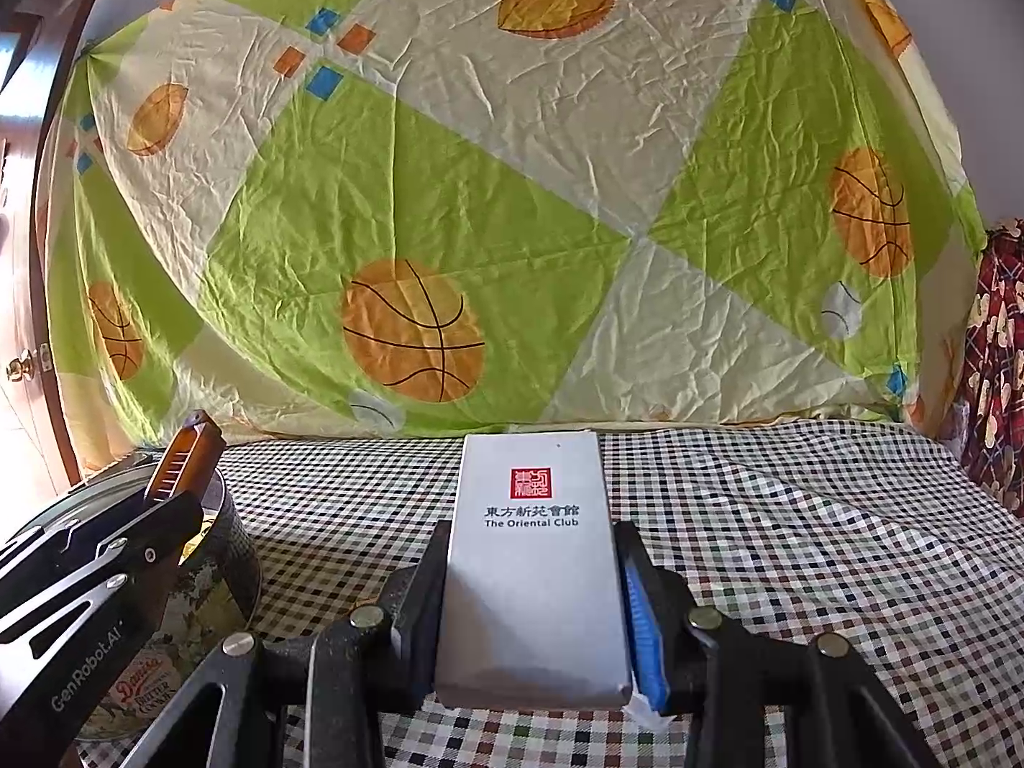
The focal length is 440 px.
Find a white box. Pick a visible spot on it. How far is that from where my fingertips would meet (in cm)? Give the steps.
Where the fingertips would meet: pixel (536, 539), depth: about 12.9 cm
White box: pixel (533, 628), depth: about 8.8 cm
Ahead = object depth - fingertip depth = 8.8 - 12.9 = -4.1 cm
Right of the fingertips: about -0.1 cm
Down from the fingertips: about 0.9 cm
Distance = sqrt(ahead^2 + right^2 + down^2) = sqrt((-4.1)^2 + (-0.1)^2 + 0.9^2) = 4.2 cm
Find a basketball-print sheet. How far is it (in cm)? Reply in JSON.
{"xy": [397, 177], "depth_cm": 39.1}
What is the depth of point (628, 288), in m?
0.425
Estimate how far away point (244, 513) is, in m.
0.352
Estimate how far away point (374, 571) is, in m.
0.279
